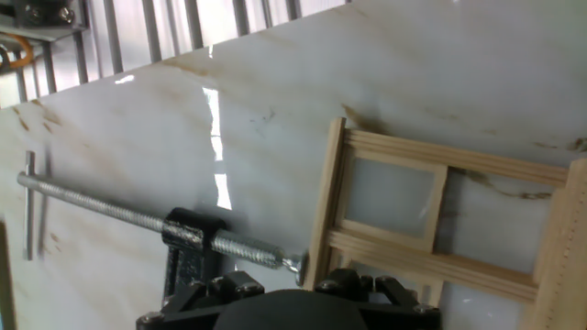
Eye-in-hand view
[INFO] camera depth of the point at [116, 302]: 0.356 meters
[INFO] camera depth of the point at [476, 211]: 0.239 meters
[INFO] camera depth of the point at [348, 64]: 0.265 meters
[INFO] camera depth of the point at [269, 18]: 0.288 meters
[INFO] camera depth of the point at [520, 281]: 0.222 meters
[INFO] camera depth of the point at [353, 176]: 0.260 meters
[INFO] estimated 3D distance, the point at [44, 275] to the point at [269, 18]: 0.317 meters
